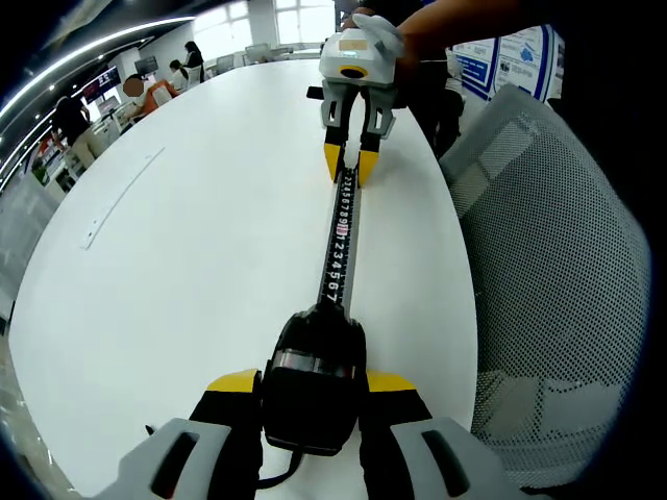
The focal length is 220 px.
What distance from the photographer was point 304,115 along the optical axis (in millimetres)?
396

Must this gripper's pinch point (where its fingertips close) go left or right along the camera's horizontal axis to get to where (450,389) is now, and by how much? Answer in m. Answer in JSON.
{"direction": "right", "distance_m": 0.107}

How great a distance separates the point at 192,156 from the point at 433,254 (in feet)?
1.41

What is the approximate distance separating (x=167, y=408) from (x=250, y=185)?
28.0cm

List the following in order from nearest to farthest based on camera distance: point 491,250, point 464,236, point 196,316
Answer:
point 196,316
point 491,250
point 464,236

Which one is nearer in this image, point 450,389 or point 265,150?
point 450,389

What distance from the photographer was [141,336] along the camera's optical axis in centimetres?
16.8

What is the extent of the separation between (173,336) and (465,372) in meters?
0.27

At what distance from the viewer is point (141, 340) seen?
0.547 ft

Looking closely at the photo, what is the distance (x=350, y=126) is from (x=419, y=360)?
39.6 centimetres

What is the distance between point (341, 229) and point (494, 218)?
0.19 m

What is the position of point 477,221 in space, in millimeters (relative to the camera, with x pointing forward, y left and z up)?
(231, -201, 55)

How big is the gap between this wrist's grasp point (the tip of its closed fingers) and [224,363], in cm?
10.1

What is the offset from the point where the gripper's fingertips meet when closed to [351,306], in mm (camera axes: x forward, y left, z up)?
(71, -22, 22)

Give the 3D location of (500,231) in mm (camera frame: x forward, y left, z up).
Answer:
(194, -209, 38)

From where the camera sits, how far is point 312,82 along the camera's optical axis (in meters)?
0.57

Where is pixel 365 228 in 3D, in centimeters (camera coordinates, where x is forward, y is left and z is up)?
(22.9, -4.6, 3.8)

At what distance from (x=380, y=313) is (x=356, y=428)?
9.9cm

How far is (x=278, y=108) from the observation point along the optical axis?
1.402 ft

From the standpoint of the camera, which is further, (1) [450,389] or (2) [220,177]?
(2) [220,177]

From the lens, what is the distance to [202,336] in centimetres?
17.3

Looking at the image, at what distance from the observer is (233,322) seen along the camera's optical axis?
0.18 meters

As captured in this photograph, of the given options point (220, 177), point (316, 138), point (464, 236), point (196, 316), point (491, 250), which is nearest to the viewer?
point (196, 316)

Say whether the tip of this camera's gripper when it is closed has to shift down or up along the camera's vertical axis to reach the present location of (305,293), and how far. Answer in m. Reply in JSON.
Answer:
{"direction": "up", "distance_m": 0.033}

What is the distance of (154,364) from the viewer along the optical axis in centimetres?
15.6

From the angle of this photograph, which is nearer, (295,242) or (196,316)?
(196,316)

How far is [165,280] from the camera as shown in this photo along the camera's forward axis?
20.2 cm
